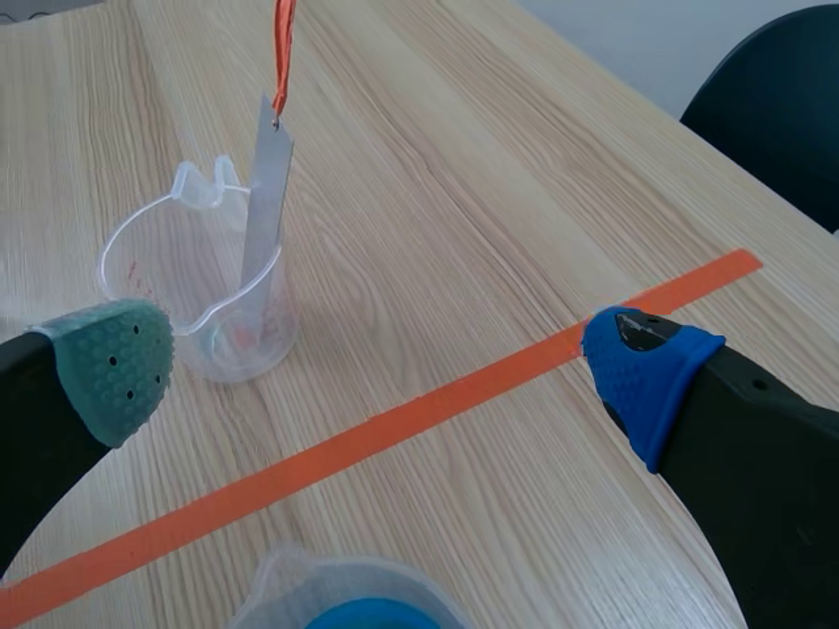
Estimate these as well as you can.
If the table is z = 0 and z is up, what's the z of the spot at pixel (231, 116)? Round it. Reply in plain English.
Relative to the table, the height of the spot at pixel (231, 116) is 0 centimetres.

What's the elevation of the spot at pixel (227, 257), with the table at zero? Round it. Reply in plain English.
The spot at pixel (227, 257) is 3 centimetres above the table.

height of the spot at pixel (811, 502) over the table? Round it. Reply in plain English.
Measured up from the table, the spot at pixel (811, 502) is at 21 centimetres.

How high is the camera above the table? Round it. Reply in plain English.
The lens's height over the table is 28 centimetres.

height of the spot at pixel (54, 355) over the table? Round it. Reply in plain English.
Relative to the table, the height of the spot at pixel (54, 355) is 21 centimetres.

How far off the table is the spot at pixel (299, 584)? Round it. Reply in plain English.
Relative to the table, the height of the spot at pixel (299, 584) is 8 centimetres.

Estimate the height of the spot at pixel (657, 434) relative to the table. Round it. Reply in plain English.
Measured up from the table, the spot at pixel (657, 434) is at 19 centimetres.

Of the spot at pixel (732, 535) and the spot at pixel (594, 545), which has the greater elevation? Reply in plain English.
Of the spot at pixel (732, 535) and the spot at pixel (594, 545), the spot at pixel (732, 535) is higher.

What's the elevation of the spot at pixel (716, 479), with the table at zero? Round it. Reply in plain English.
Relative to the table, the height of the spot at pixel (716, 479) is 19 centimetres.

